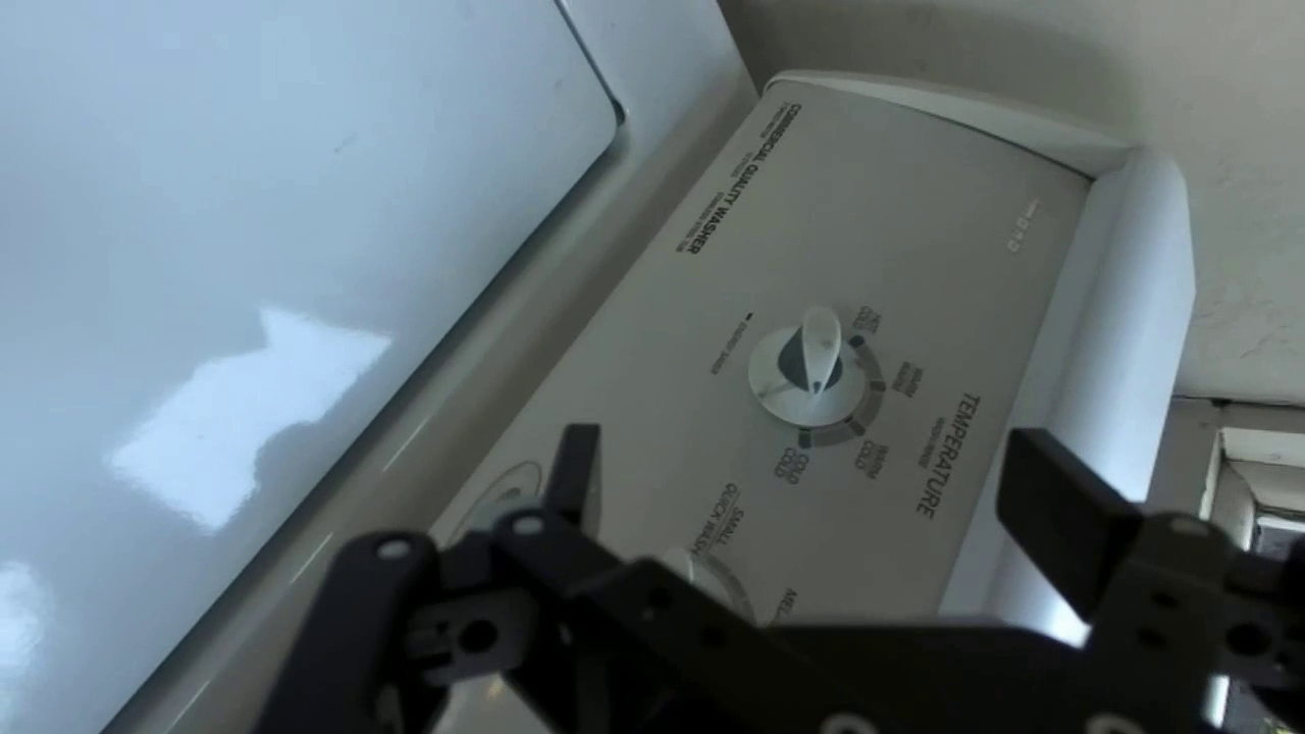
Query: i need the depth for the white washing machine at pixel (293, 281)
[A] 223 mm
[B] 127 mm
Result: A
